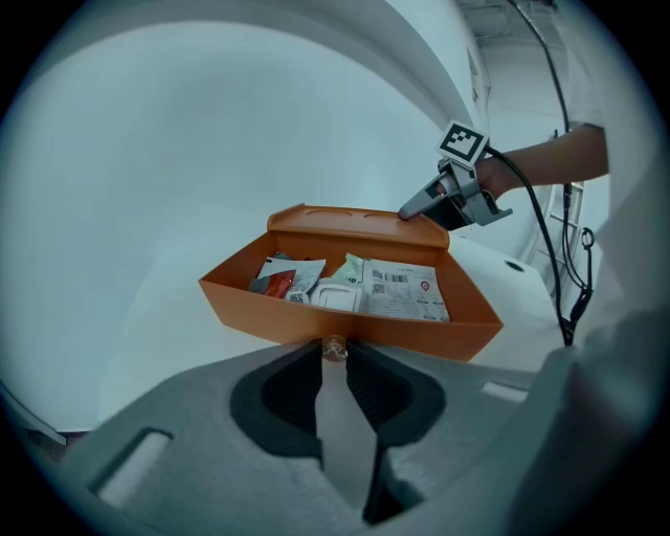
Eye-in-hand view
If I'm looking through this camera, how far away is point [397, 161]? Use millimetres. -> around 562 millimetres
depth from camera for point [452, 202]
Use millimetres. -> around 229 millimetres
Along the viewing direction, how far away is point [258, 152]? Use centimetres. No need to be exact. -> around 29 centimetres
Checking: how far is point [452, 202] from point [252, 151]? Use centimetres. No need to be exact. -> around 42 centimetres
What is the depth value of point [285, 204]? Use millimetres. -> around 383 millimetres
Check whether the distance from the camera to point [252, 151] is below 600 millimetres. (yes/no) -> yes
